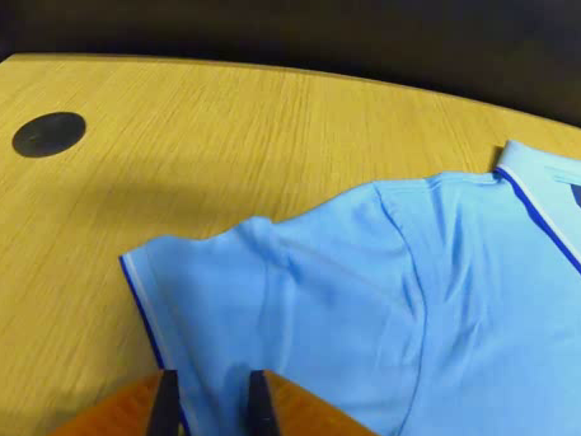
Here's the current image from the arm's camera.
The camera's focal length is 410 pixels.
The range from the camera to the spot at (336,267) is 19.8 cm.
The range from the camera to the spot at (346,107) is 30.1 cm.
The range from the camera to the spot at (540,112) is 32.3 cm.
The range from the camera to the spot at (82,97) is 27.9 cm.
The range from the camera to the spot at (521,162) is 26.5 cm.
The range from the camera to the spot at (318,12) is 25.8 cm.
